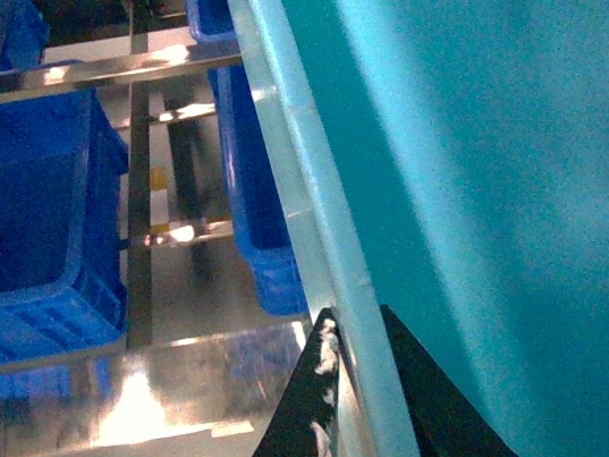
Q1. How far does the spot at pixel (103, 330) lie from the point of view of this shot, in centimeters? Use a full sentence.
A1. From the lens, the spot at pixel (103, 330) is about 61.0cm away.

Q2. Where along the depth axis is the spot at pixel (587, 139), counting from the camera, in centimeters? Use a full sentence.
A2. From the viewpoint of this photo, the spot at pixel (587, 139) is 17.1cm away.

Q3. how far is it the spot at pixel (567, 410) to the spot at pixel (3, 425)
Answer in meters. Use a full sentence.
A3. The spot at pixel (567, 410) and the spot at pixel (3, 425) are 0.208m apart.

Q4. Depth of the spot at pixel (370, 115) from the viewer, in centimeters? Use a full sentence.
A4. From the lens, the spot at pixel (370, 115) is about 16.9cm away.

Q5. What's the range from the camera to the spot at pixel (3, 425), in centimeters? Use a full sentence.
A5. In camera coordinates, the spot at pixel (3, 425) has a depth of 21.8cm.

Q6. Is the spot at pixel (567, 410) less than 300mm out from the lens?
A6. yes

